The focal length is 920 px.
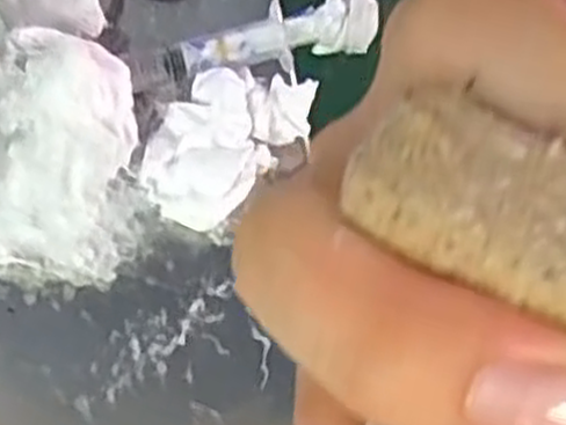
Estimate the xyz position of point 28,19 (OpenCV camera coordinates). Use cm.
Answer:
(-10.8, -8.3, 39.1)

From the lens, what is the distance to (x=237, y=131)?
37.4cm

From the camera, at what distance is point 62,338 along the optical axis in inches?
13.05

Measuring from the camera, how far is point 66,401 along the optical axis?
31.8 cm

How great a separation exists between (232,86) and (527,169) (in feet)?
0.96

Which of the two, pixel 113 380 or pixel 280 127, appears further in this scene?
pixel 280 127

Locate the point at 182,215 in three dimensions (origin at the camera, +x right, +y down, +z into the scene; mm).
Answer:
(-39, 1, 359)

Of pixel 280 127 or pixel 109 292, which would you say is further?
pixel 280 127

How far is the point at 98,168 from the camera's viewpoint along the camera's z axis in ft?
1.12

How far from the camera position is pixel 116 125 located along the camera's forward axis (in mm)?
343

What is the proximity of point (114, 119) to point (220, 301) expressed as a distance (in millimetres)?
79

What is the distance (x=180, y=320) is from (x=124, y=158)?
2.63 inches

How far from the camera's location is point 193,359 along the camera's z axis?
331 mm

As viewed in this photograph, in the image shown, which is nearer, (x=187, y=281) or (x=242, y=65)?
(x=187, y=281)

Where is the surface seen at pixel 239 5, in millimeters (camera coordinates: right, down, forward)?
(-20, -97, 434)

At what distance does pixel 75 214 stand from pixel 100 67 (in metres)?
0.06

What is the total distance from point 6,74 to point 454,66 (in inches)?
10.83

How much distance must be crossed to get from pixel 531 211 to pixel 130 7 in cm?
36.6

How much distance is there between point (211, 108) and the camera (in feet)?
1.23

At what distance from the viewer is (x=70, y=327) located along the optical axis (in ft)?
1.10

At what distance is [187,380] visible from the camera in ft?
1.07
